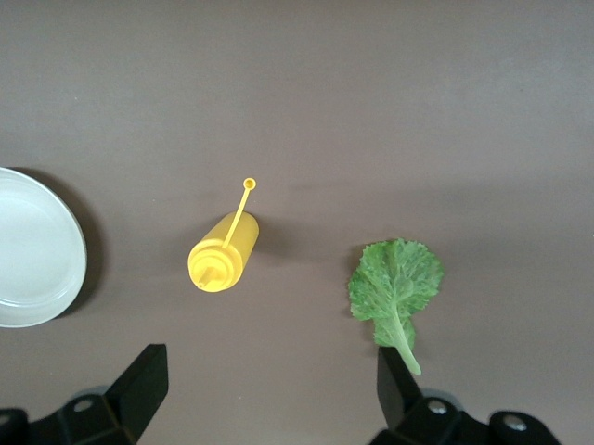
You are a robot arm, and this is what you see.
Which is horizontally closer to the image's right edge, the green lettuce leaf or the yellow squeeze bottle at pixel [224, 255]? The green lettuce leaf.
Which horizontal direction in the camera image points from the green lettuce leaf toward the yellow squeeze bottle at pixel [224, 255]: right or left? Left.
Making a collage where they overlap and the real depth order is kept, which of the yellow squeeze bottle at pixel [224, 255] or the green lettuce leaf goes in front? The yellow squeeze bottle.
